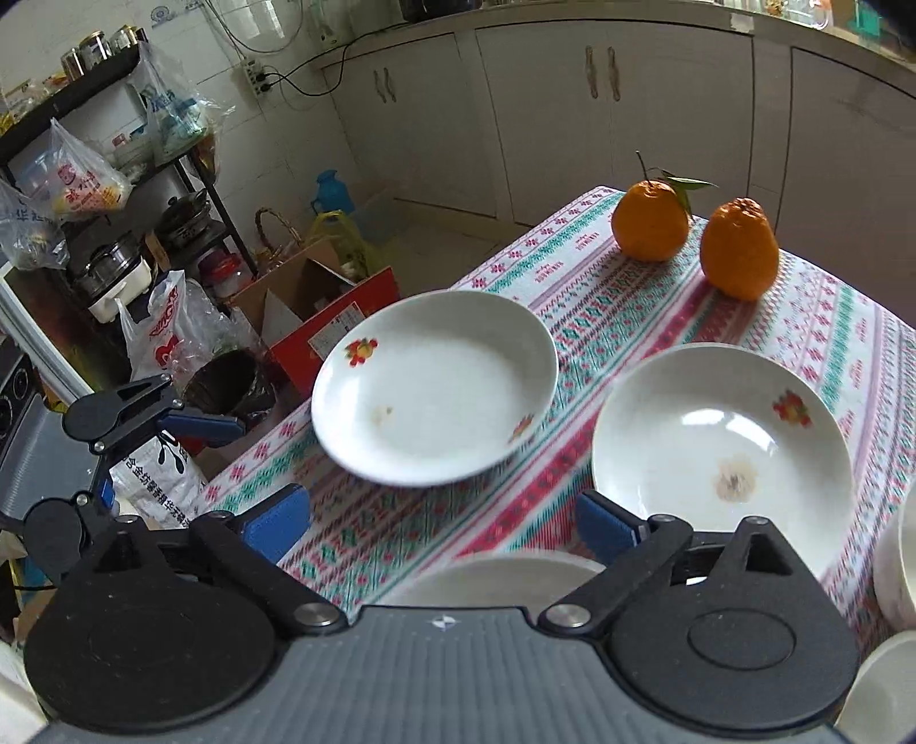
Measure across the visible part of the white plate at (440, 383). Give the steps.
True span ≈ 17.8 cm
Edges: (314, 427), (555, 350)
Span in pixels = sqrt((555 - 314)^2 + (427 - 350)^2) = 253 px
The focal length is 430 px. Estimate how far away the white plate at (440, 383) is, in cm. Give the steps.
Depth = focal length * true span / span in pixels = 430 * 17.8 / 253 = 30.3 cm
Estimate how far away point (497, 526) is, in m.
0.253
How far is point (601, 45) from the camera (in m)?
0.701
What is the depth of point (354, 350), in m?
0.351
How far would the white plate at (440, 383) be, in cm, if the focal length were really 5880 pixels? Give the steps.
Depth = focal length * true span / span in pixels = 5880 * 17.8 / 253 = 413.7 cm
